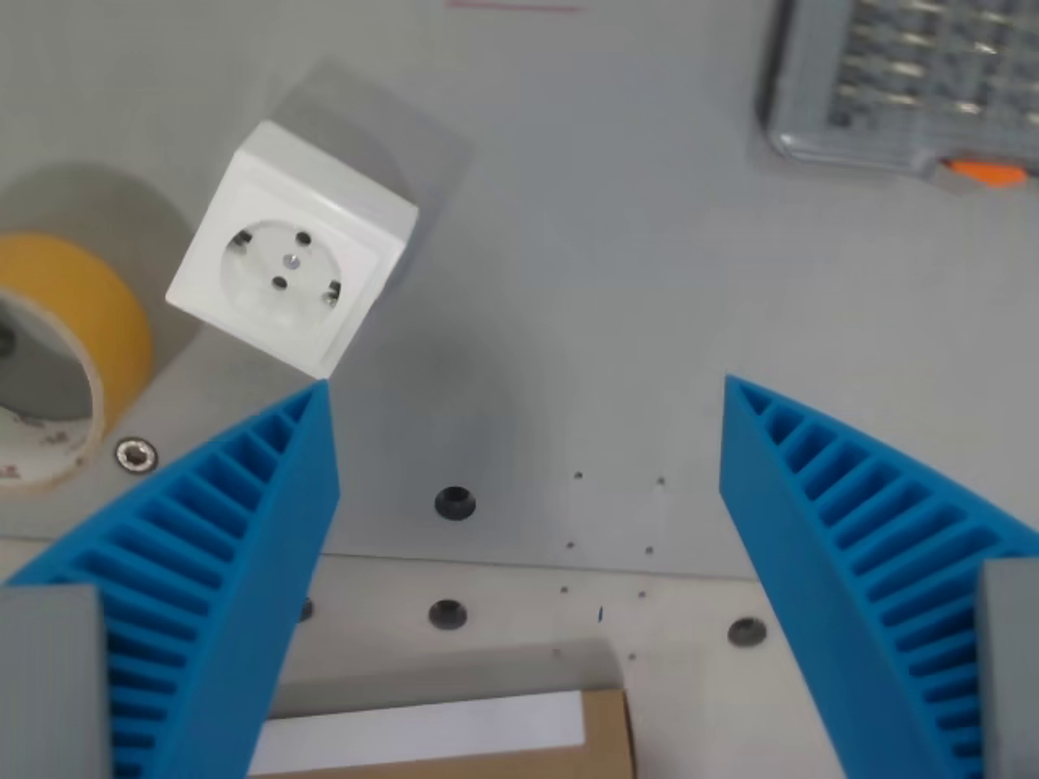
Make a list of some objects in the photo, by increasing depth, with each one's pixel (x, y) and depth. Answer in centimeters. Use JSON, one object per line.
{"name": "clear plastic case", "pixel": [913, 86], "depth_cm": 34.0}
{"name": "white power socket", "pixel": [293, 249], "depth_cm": 34.3}
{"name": "yellow tape roll", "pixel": [68, 291], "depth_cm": 34.7}
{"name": "cardboard box", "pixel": [564, 735], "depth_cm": 44.5}

